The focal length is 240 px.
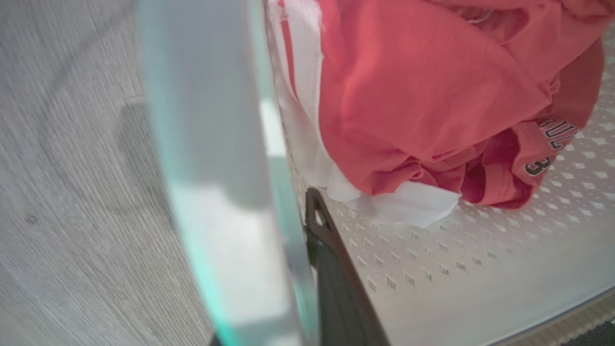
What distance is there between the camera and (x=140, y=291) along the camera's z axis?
25.4 centimetres

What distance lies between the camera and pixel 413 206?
0.151 metres

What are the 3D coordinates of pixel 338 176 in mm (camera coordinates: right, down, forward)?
(18, 6, 131)

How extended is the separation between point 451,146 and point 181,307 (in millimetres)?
325

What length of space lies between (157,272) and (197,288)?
0.048 m

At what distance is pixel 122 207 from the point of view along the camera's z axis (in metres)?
0.215

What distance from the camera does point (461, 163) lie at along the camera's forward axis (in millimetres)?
152

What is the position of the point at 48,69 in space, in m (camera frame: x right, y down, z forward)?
(-0.196, -0.074, 0.165)

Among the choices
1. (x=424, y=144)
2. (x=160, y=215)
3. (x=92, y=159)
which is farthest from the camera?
(x=160, y=215)

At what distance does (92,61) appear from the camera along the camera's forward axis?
170mm

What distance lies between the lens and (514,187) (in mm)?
159

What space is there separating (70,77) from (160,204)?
0.406 ft

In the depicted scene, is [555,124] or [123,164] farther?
[123,164]

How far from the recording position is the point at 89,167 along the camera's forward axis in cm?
19.7

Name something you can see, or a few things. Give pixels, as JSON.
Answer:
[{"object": "jersey", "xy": [423, 86]}, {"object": "pale blurred side wall", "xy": [225, 192]}]

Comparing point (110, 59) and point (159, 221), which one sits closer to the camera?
point (110, 59)

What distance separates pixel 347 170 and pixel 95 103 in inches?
8.07

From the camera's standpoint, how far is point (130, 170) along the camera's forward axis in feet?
0.674
